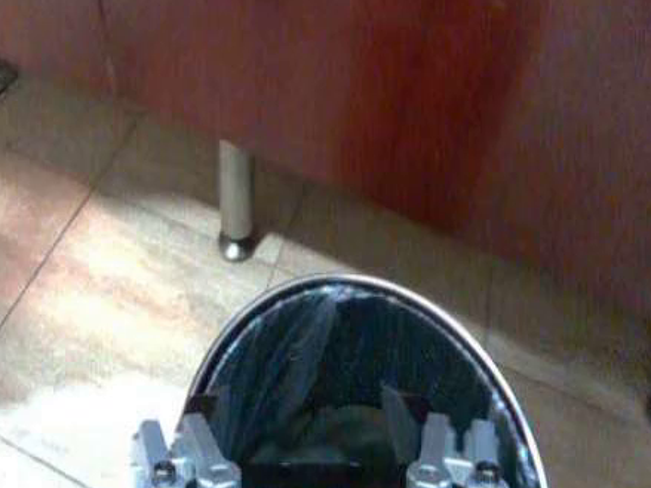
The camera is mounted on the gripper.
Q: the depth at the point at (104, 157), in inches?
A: 28.5 in
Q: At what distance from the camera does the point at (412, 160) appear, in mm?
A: 432 mm
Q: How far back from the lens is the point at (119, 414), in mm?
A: 535 mm
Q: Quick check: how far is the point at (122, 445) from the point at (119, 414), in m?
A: 0.029 m
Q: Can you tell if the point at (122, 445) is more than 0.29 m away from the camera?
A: yes
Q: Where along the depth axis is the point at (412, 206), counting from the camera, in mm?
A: 461 mm
